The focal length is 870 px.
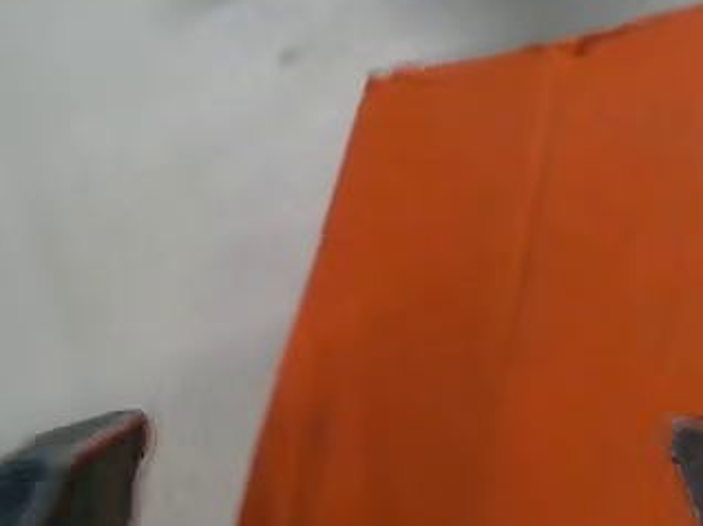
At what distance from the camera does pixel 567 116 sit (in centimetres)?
15.6

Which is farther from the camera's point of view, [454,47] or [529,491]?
[454,47]

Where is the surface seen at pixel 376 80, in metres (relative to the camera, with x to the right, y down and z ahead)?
(0.005, -0.036, 0.175)

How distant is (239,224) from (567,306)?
0.064 meters

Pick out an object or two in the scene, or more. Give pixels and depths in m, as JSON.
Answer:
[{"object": "paper", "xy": [531, 361], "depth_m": 0.132}]

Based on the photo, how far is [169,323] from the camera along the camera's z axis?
0.516ft

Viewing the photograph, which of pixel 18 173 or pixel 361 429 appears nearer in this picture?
pixel 361 429

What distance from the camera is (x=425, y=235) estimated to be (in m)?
0.151

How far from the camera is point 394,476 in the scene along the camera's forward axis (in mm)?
128

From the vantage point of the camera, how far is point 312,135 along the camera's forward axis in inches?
6.77

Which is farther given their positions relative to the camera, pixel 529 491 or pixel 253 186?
pixel 253 186

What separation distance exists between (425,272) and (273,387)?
3.2 centimetres

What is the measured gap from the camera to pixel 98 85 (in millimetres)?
193

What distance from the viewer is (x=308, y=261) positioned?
156 mm

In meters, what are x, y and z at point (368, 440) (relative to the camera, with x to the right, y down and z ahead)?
(0.003, 0.028, 0.132)

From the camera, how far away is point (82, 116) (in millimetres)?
189

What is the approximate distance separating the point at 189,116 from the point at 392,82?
0.043 m
